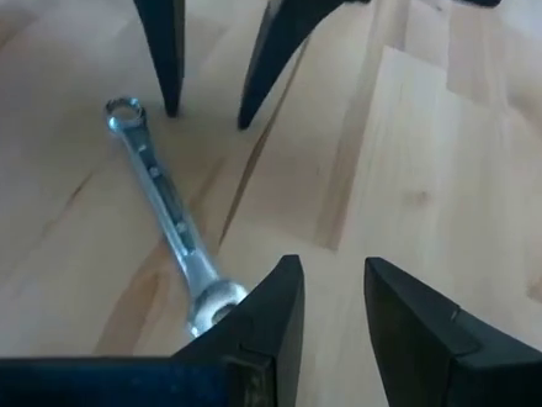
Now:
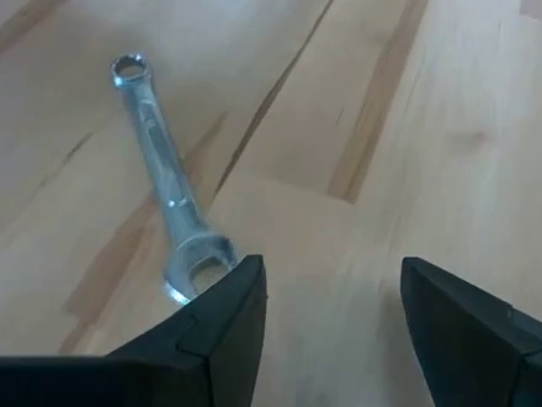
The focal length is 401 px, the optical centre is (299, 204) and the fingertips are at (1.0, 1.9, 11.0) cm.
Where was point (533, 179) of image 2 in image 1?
[462, 233]
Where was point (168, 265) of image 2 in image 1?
[190, 310]
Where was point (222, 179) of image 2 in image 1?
[225, 227]
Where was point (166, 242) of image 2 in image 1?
[184, 288]
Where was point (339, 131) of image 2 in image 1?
[318, 185]
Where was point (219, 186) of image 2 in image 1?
[223, 234]
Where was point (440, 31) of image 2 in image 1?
[389, 101]
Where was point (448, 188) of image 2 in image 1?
[405, 239]
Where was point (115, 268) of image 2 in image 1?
[138, 313]
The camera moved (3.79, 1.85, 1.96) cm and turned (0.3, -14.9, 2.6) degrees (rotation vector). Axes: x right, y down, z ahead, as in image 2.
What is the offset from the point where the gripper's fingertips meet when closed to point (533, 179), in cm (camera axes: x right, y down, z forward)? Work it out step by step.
Match in image 1: (462, 233)
Lens distortion: small
Without the rotation = (462, 233) rotated by (-0.3, 14.9, -2.6) degrees = (603, 229)
Disparity in x = 603 − 533 = 70 px
Pixels from centre = 603 − 299 = 304 px
Depth = (focal length × move right − pixels from centre × move ahead) / disparity = (401 × 3.79 − 304 × 1.96) / 70 = (1519.79 − 595.84) / 70 = 923.95 / 70 = 13.2 cm
Right of the camera = (x − centre x) × depth / focal length = (533 − 299) × 13.2 / 401 = 7.7 cm
Down from the camera = (y − centre y) × depth / focal length = (179 − 204) × 13.2 / 401 = -0.8 cm
Offset = (right, down, depth) − fingertips = (7.7, -0.8, 13.2) − (1.0, 1.9, 11.0) = (6.7, -2.7, 2.2) cm
If I closed now, would that point be between the fingertips? no
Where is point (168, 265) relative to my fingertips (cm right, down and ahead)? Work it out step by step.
Match in image 1: (190, 310)
Lens distortion: small
Without the rotation = (190, 310) rotated by (-0.3, 14.9, -2.6) degrees = (301, 311)
Disparity in x = 301 − 168 = 133 px
Pixels from centre = 301 − 299 = 2 px
Depth = (focal length × move right − pixels from centre × move ahead) / disparity = (401 × 3.79 − 2 × 1.96) / 133 = (1519.79 − 3.92) / 133 = 1515.87 / 133 = 11.4 cm
Right of the camera = (x − centre x) × depth / focal length = (168 − 299) × 11.4 / 401 = -3.7 cm
Down from the camera = (y − centre y) × depth / focal length = (265 − 204) × 11.4 / 401 = 1.7 cm
Offset = (right, down, depth) − fingertips = (-3.7, 1.7, 11.4) − (1.0, 1.9, 11.0) = (-4.7, -0.2, 0.4) cm
If I closed now, would that point be between the fingertips? maybe
